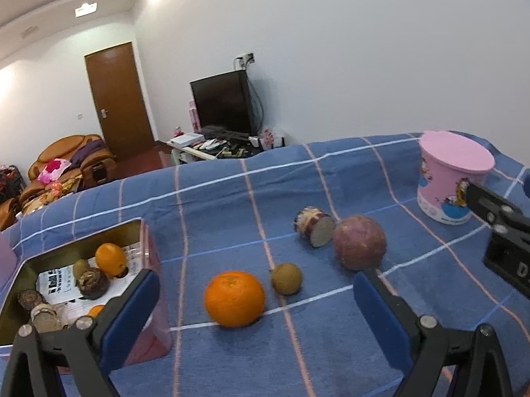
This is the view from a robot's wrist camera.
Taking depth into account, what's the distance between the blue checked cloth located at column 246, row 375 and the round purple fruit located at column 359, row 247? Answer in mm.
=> 129 mm.
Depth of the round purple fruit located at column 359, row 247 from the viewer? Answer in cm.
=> 17.8 cm.
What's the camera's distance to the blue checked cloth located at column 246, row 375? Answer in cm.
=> 13.5 cm.
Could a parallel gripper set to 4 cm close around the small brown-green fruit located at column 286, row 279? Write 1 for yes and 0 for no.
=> 1
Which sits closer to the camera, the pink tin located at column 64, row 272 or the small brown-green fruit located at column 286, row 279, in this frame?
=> The small brown-green fruit.
